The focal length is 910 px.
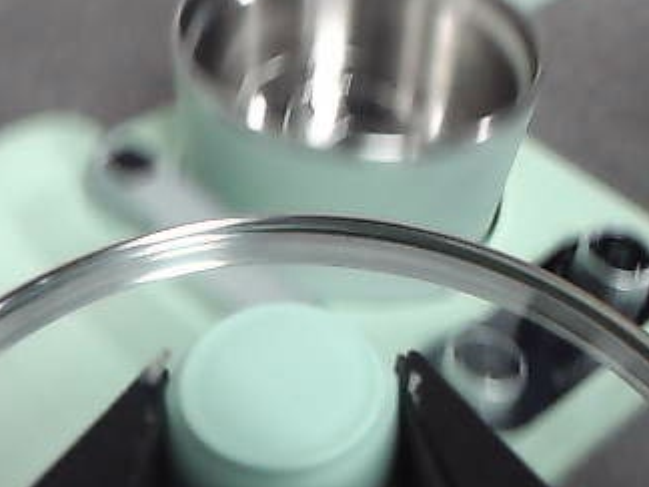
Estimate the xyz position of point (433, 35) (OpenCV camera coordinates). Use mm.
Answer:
(53, -100, 434)

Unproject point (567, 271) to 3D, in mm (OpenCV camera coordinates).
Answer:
(104, 12, 398)

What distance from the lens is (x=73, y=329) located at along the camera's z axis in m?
0.330

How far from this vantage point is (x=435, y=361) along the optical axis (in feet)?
1.202

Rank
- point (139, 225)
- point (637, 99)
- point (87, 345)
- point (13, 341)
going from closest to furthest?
point (13, 341), point (87, 345), point (139, 225), point (637, 99)

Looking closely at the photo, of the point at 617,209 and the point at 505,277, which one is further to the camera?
the point at 617,209

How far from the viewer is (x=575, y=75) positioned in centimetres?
60.4

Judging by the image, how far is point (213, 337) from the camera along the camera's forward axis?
4.72 inches

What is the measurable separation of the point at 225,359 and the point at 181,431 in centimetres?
1.1

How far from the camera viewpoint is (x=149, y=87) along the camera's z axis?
563 mm

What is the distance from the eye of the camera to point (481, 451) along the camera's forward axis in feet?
0.311

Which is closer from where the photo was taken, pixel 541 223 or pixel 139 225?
pixel 139 225

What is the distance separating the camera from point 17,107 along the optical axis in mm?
539

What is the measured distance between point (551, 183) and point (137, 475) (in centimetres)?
37.3

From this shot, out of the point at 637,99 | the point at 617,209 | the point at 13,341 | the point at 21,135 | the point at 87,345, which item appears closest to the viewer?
the point at 13,341

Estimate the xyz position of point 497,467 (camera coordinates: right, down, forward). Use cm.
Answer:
(1.7, 2.2, 9.2)

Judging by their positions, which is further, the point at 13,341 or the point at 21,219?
the point at 21,219

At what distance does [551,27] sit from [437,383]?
1.883 feet

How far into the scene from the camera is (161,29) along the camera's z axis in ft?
1.986

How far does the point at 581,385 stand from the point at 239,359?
0.274 m

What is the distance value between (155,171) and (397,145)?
9.1 centimetres

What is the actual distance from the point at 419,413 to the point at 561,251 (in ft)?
1.053

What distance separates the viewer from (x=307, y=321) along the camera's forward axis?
0.122 metres
